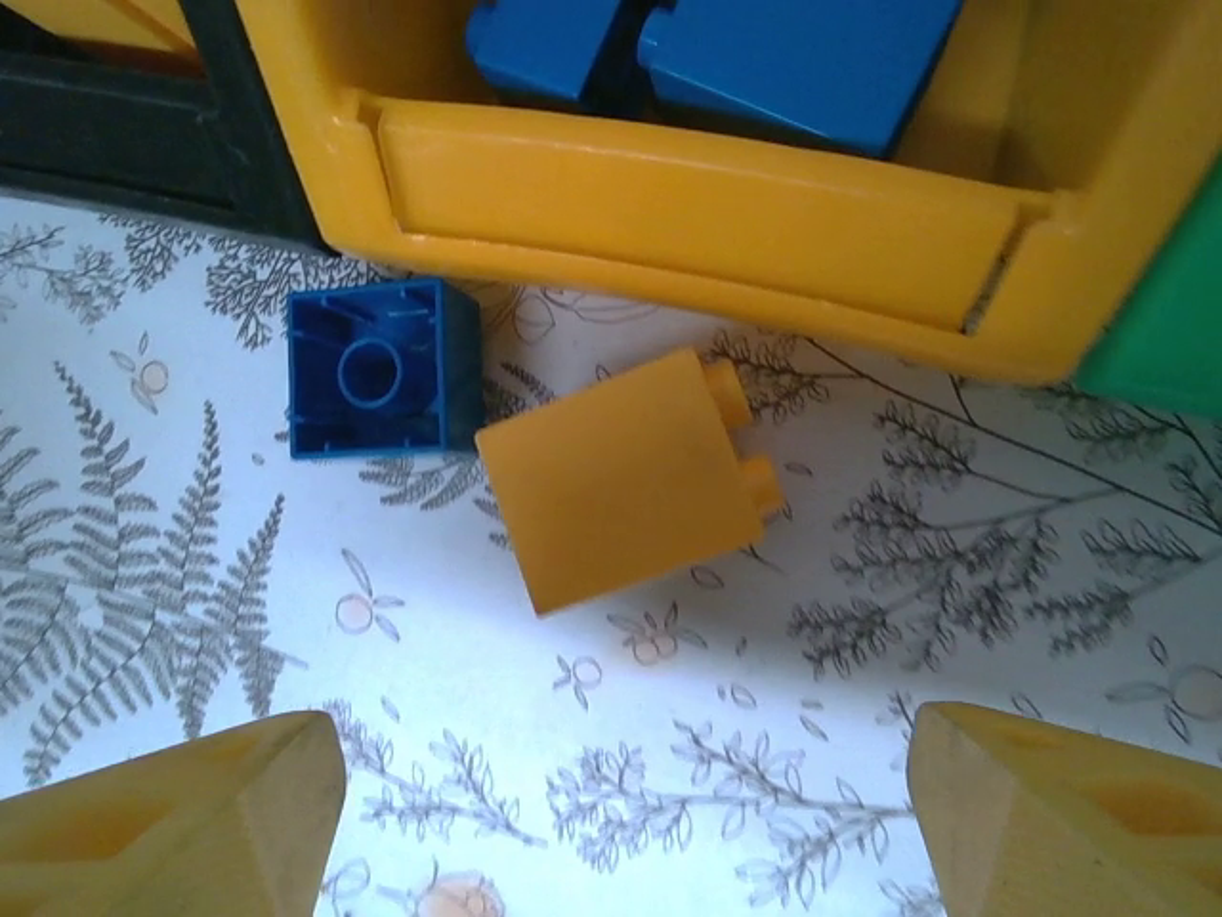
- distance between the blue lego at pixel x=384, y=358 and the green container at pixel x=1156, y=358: 13 cm
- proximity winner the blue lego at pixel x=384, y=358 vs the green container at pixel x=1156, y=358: the green container
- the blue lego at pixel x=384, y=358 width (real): 4 cm
